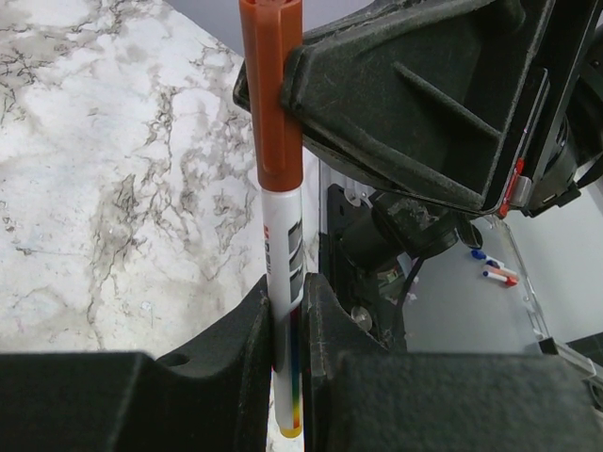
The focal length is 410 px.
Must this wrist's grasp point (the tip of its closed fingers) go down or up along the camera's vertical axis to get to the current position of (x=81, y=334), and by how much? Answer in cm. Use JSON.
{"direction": "down", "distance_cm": 4.9}

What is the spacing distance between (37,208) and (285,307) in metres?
0.25

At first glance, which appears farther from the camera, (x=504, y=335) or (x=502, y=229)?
(x=502, y=229)

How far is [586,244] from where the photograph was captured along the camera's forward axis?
212.5 cm

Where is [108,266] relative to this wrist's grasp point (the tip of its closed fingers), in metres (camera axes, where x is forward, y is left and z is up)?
(0.145, 0.134, -0.009)

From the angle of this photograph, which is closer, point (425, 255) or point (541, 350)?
point (425, 255)

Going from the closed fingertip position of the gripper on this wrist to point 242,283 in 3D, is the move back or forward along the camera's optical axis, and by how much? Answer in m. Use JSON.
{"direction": "forward", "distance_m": 0.215}

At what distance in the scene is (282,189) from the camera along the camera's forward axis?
104 mm

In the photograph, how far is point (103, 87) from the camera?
0.38m

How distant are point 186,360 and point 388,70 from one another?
3.21 inches

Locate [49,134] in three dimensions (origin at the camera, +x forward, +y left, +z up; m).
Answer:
(0.319, 0.195, 0.071)

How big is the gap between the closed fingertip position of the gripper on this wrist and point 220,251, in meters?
0.23

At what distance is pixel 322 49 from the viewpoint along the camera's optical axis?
0.09 m

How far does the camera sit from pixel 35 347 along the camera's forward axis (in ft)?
0.79

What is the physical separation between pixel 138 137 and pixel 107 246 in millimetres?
122

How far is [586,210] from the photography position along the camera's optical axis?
7.212 feet

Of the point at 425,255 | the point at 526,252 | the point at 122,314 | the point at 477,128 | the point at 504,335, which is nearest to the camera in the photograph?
the point at 477,128

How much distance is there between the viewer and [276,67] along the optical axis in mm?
83

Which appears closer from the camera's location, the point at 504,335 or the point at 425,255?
the point at 425,255

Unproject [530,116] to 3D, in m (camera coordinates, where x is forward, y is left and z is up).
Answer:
(0.128, -0.073, 0.035)

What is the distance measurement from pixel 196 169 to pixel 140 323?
0.17 metres

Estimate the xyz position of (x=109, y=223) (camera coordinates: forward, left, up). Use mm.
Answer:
(313, 146, 2)

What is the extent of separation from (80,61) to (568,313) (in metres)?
2.39

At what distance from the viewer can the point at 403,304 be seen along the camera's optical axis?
0.50 metres

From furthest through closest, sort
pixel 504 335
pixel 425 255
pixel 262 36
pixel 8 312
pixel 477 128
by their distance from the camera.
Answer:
pixel 504 335
pixel 425 255
pixel 8 312
pixel 477 128
pixel 262 36

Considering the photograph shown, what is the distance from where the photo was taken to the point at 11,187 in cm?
28.0

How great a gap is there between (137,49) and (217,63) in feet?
0.36
